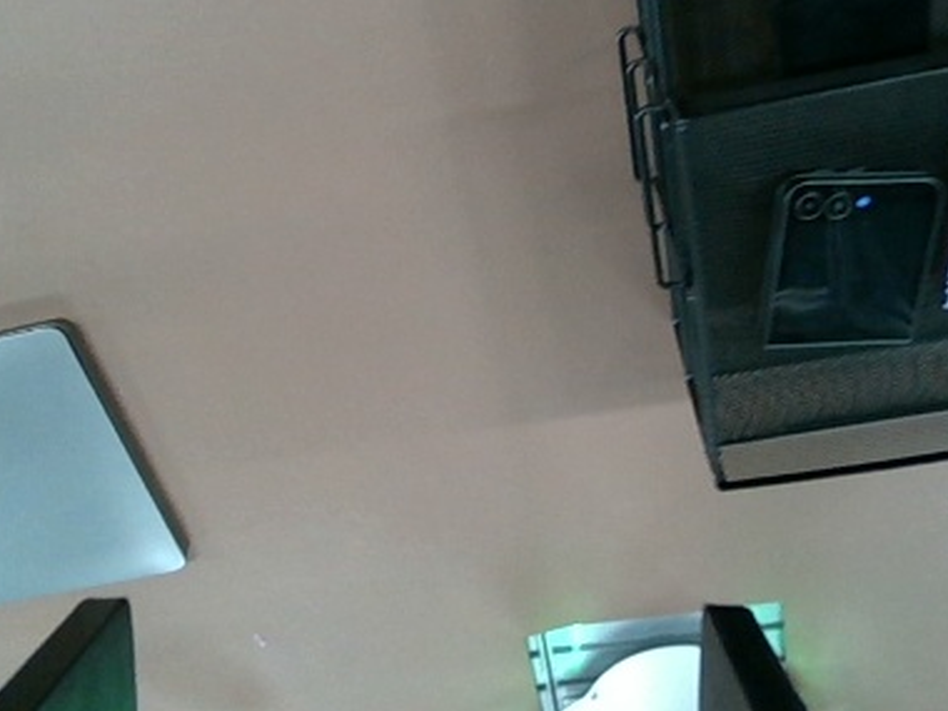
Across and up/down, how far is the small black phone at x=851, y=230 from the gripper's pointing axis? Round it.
Right: 7 inches and up: 2 inches.
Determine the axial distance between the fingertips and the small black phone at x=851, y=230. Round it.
About 10 inches.
